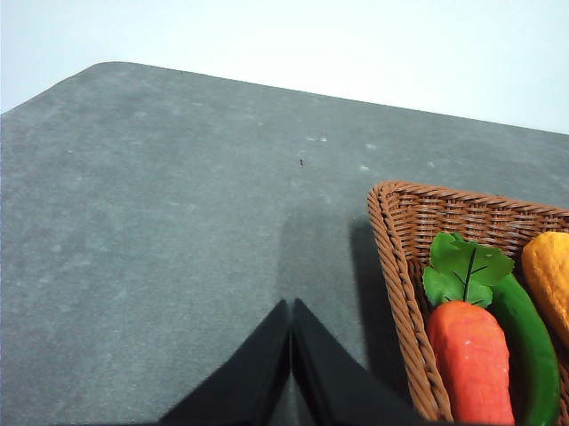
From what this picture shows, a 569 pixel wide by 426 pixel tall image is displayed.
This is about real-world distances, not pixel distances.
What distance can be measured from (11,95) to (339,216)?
0.699 meters

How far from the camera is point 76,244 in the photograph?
0.306 m

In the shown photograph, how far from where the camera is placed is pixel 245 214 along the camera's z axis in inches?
14.85

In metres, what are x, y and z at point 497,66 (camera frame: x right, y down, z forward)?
(0.349, -0.255, 0.704)

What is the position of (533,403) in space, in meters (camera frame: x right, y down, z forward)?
(0.124, 0.100, 0.211)

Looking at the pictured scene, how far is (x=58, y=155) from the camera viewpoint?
0.406 metres

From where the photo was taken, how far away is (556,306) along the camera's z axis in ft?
0.892

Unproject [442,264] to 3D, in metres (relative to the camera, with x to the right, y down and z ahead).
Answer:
(0.093, 0.033, 0.257)

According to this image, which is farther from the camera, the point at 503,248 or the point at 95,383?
the point at 503,248

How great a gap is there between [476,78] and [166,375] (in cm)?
70.7

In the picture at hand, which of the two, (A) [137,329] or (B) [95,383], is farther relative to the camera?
(A) [137,329]

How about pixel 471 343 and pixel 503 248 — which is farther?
pixel 503 248

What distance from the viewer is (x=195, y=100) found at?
23.76 inches

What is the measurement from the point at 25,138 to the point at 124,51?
34.4 cm

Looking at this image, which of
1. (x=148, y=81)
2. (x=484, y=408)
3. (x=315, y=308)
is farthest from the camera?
(x=148, y=81)

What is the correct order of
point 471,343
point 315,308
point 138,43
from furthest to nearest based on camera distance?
point 138,43, point 315,308, point 471,343

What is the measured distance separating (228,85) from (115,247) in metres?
0.451

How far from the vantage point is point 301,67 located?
71.2cm

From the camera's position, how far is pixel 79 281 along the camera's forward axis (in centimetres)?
27.7

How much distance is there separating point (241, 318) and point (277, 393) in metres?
0.188

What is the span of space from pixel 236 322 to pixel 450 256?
14.4 cm

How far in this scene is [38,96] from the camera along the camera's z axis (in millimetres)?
521

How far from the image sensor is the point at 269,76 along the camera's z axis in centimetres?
72.1
